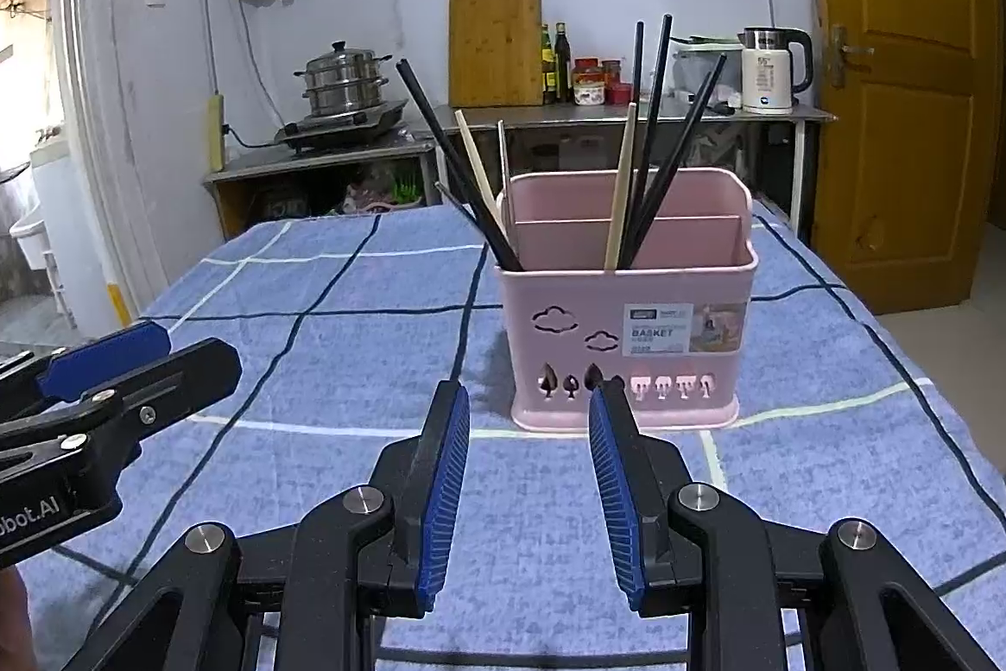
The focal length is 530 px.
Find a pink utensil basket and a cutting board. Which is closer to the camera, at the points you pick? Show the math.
Pink utensil basket: pixel (665, 323), depth ~ 28.5 cm
Cutting board: pixel (492, 15), depth ~ 159.8 cm
Compare the depths: 28.5 < 159.8
Closer to the camera: pink utensil basket
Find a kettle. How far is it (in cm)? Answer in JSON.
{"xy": [766, 61], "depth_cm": 122.1}
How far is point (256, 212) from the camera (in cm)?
157.0
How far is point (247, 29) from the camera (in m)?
1.553
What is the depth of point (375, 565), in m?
0.067
